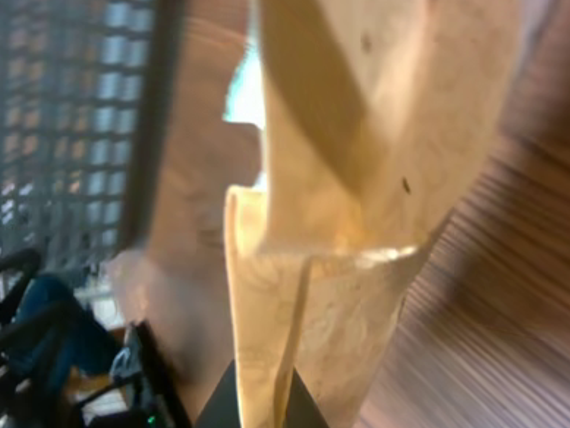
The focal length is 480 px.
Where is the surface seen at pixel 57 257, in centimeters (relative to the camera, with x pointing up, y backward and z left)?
(-4.9, -52.3, 25.6)

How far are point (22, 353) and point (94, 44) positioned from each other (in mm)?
294

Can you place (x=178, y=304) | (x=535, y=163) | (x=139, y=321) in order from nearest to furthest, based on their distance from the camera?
(x=535, y=163) → (x=178, y=304) → (x=139, y=321)

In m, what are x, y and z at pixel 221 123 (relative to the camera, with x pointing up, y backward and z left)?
(0.083, -0.434, 0.058)

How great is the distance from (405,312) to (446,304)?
0.027m

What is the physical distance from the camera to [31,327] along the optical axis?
1.090 feet

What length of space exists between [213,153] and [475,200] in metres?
0.280

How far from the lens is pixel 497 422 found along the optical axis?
0.211 metres

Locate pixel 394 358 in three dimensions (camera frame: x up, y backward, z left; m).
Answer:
(-0.078, -0.260, -0.059)

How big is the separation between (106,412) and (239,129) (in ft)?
0.982

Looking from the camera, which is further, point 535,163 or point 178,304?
point 178,304

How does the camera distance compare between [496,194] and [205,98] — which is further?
[205,98]

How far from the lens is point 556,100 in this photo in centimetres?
19.6

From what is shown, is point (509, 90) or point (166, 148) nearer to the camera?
point (509, 90)

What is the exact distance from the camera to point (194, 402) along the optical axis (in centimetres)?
46.7

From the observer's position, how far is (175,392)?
1.657ft

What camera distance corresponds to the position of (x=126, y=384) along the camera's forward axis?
0.516 meters

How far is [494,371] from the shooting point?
0.213 meters

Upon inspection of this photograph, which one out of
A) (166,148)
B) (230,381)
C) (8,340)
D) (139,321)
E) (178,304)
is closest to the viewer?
(230,381)

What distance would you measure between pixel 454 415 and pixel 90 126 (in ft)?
1.396

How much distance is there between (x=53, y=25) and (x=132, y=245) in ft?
0.997

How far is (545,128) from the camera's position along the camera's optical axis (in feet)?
0.651

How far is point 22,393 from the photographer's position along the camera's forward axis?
336 millimetres
